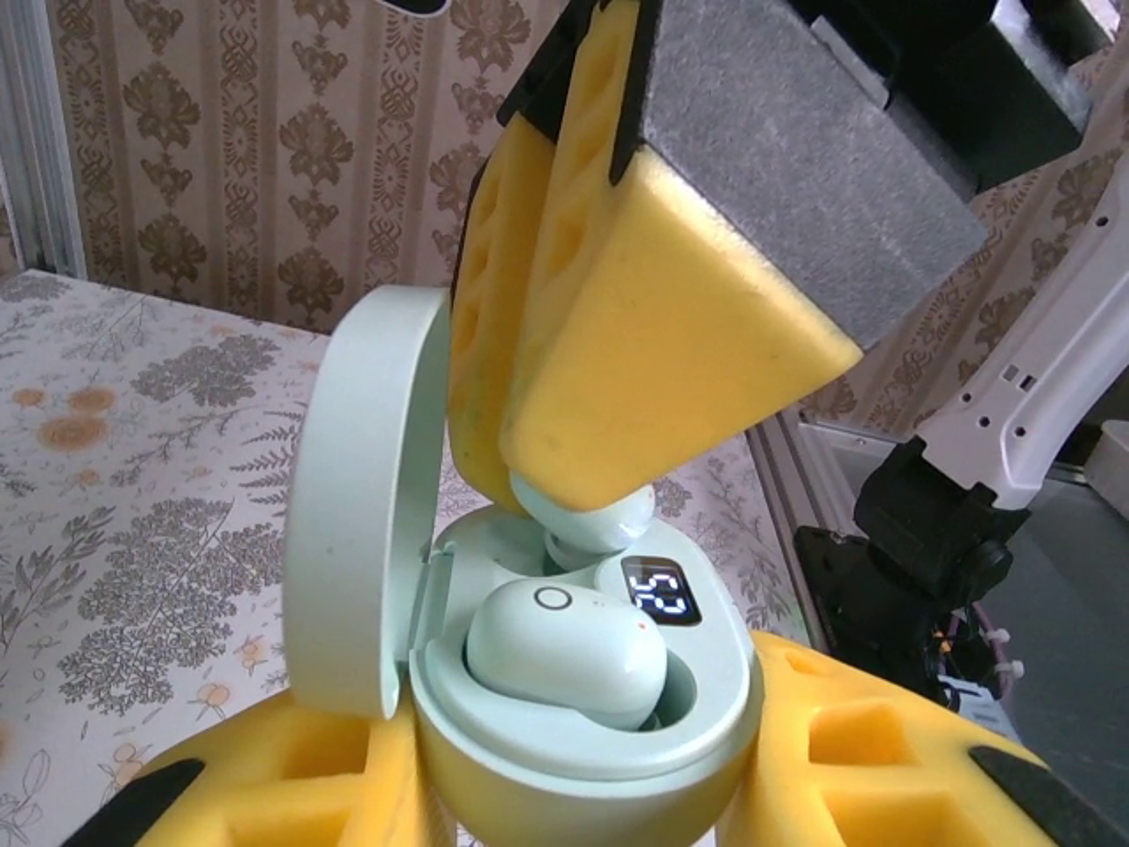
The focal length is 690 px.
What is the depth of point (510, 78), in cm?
59.7
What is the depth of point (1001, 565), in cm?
39.7
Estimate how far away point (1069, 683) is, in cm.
50.3
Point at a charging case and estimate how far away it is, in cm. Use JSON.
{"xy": [381, 599], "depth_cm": 5.9}
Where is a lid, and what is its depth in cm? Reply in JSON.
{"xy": [371, 445], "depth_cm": 5.7}
